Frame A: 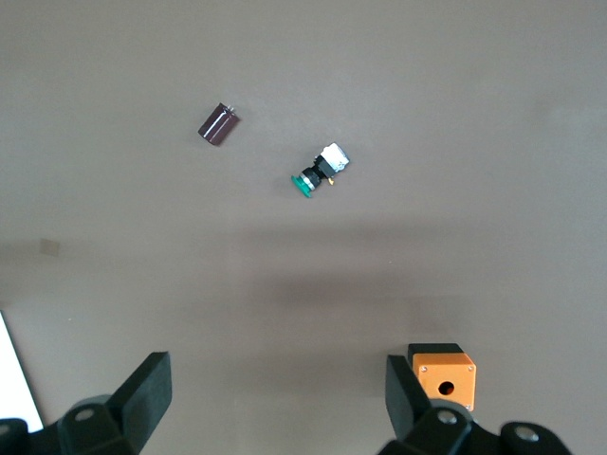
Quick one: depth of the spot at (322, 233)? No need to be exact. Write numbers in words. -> fifty-three centimetres
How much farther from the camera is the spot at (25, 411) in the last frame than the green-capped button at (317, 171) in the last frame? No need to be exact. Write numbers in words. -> nine centimetres
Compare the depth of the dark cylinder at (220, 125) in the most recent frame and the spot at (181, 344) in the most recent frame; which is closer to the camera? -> the dark cylinder at (220, 125) in the most recent frame
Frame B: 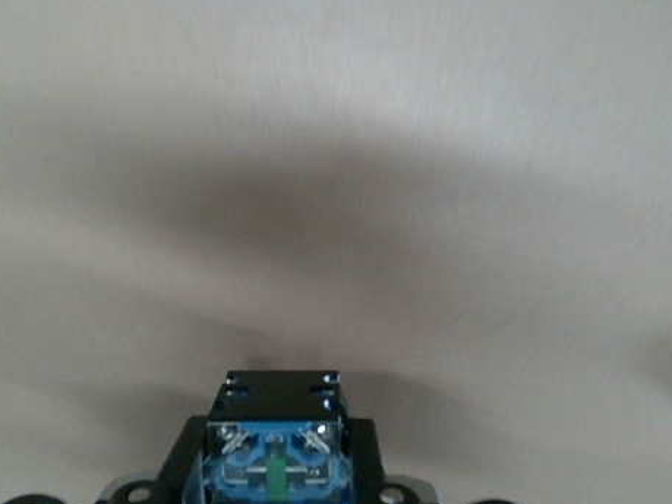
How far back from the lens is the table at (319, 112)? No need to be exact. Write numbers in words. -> seventeen centimetres
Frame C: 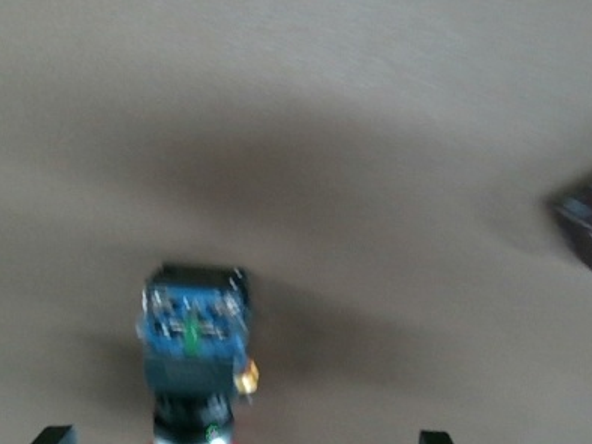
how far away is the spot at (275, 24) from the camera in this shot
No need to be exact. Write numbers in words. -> twenty centimetres
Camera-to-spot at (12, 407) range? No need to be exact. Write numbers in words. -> twenty-three centimetres
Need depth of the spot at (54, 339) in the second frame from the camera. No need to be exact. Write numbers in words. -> eighteen centimetres
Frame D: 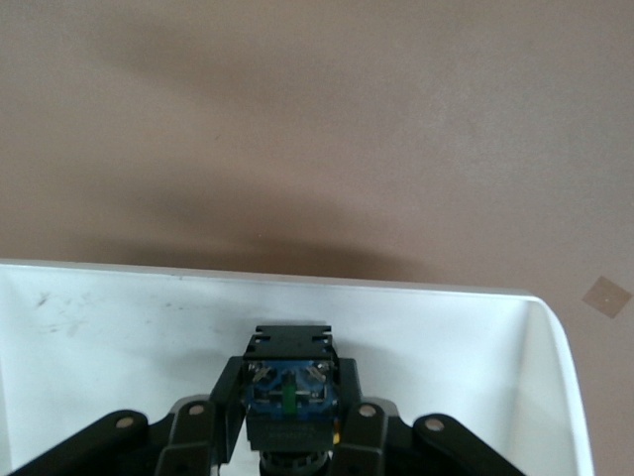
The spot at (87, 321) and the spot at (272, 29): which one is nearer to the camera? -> the spot at (87, 321)
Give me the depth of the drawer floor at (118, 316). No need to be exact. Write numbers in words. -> sixteen centimetres
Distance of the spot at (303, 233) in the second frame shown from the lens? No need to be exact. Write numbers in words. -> eighteen centimetres
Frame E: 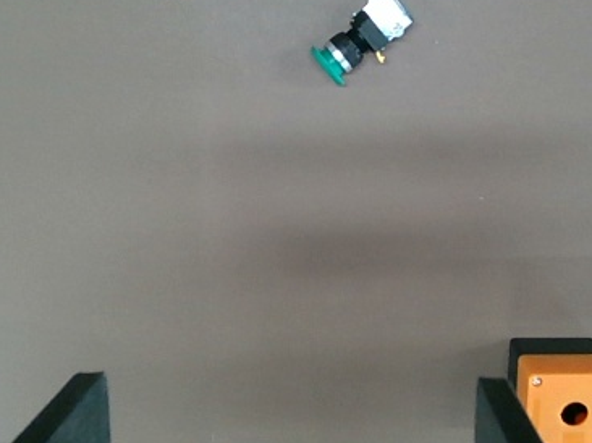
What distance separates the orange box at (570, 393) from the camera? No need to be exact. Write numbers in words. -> fifty centimetres
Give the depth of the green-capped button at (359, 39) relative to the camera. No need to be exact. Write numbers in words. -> forty-seven centimetres
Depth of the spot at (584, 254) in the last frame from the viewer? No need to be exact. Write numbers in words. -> fifty-three centimetres
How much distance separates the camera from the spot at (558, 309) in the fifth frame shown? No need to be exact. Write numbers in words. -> fifty-four centimetres
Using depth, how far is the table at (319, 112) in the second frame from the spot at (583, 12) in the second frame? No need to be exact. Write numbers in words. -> eight centimetres
